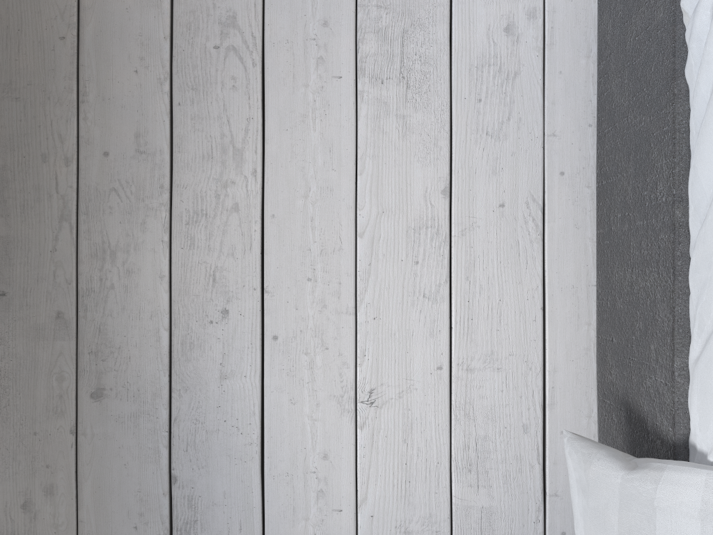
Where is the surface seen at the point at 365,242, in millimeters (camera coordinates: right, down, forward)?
(16, -43, 1143)

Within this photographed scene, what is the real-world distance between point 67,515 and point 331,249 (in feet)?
2.27

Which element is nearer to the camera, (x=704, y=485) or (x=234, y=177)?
(x=704, y=485)

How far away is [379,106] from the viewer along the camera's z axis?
1146mm

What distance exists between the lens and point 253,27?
115 centimetres

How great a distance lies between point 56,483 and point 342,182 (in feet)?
2.52

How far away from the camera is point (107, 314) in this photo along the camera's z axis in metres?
1.14

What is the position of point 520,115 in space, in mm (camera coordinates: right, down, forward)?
(304, -278, 1145)

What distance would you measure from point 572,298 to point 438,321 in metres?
0.25

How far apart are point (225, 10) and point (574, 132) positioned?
69cm

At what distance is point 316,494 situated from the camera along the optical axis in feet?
3.75

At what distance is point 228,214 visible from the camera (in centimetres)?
114

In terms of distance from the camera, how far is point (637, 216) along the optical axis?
3.09 ft

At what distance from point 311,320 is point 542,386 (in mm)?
445

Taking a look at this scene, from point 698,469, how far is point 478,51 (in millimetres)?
782

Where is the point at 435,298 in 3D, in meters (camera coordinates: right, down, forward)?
(0.15, 0.06, 1.14)

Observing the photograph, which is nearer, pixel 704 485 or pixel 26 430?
pixel 704 485

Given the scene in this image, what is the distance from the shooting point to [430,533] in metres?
1.14

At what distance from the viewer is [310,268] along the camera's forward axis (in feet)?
3.75

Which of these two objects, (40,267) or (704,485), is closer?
(704,485)

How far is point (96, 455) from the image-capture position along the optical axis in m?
1.14
